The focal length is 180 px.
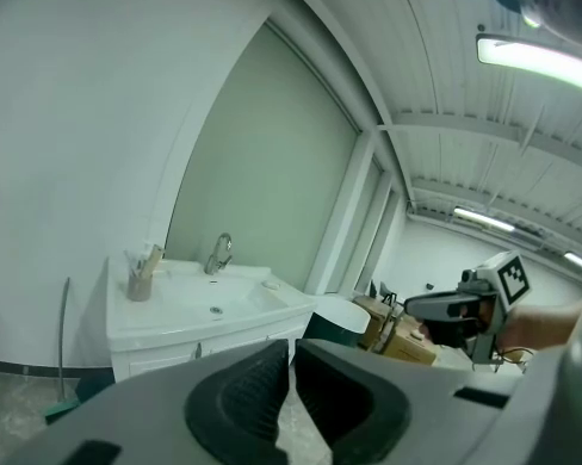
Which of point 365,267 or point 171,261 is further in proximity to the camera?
point 365,267

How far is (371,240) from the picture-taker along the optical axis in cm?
270.5

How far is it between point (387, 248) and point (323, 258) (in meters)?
2.253

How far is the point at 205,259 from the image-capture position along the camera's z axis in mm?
1098

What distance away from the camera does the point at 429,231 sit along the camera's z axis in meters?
3.858

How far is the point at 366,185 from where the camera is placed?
99.29 inches

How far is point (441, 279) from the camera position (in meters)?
3.423

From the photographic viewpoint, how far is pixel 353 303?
2.131m

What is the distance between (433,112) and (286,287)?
93.81 inches

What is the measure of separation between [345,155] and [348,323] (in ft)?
6.498

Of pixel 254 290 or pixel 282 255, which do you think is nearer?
pixel 254 290

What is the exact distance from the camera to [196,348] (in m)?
0.498

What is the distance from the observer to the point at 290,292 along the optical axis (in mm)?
1084

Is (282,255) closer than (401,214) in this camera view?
Yes

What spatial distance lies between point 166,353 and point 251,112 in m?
1.332

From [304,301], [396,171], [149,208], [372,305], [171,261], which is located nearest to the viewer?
[149,208]

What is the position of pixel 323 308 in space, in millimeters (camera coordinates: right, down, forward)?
(390, 888, 1979)

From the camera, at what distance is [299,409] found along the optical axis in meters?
0.926

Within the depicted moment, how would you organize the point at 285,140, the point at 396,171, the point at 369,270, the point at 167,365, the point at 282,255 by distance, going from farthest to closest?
the point at 369,270
the point at 396,171
the point at 282,255
the point at 285,140
the point at 167,365

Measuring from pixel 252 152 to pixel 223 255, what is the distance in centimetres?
72.7

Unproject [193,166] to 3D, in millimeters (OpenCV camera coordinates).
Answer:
(-539, -379, 916)

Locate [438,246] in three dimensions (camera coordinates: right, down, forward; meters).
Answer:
(3.569, 0.257, 3.652)

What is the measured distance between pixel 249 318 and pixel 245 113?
1.175m
